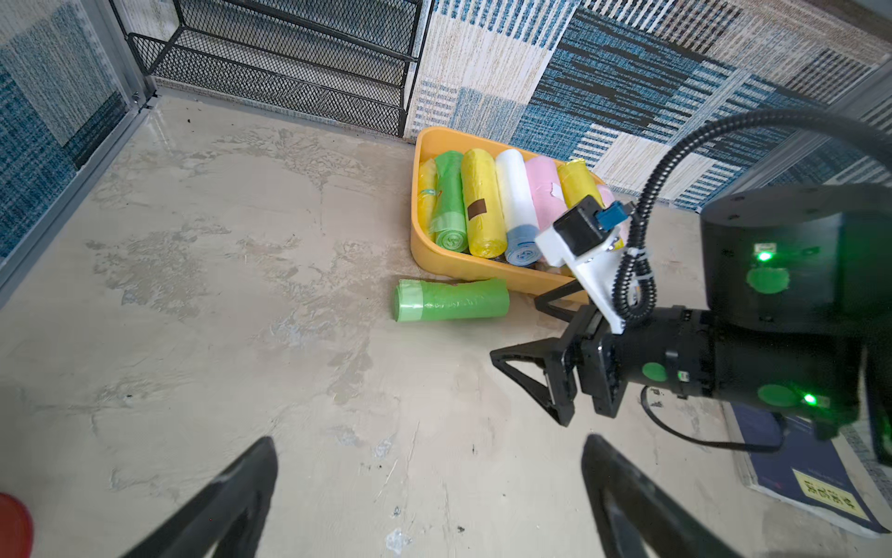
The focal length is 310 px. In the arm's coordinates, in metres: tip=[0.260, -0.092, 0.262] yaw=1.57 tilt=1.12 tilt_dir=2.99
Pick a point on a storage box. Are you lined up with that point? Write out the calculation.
Storage box: at (463, 271)
Spot straight below the gripper: (354, 491)
Offset right in the image ~ 0.105 m
Offset up in the image ~ 0.222 m
Image right, in the arm's axes = (cos(yaw), sin(yaw)) = (cos(1.57), sin(1.57)) = (0.001, 1.000)
Image up, in the arm's axes = (-sin(yaw), cos(yaw)) = (-1.000, 0.001)
Move = offset right * image right + offset up * image up = 0.105 * (0.001, 1.000) + 0.222 * (-1.000, 0.001) = (-0.222, 0.105) m
Goal = tip + move = (0.260, -0.092) + (-0.222, 0.105) = (0.038, 0.013) m
Length of the move = sqrt((-0.222)**2 + 0.105**2) = 0.246 m
Lined up (within 0.02 m)? 0.246 >= 0.02, so no
